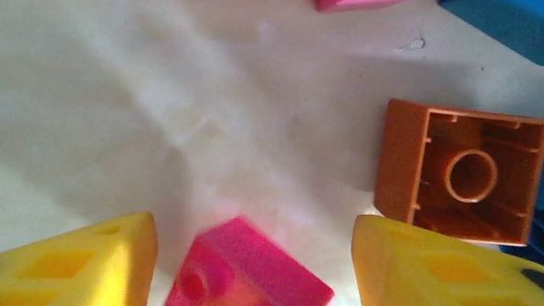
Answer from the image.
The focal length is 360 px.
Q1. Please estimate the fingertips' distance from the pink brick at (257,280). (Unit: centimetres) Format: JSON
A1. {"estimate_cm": 1.2}

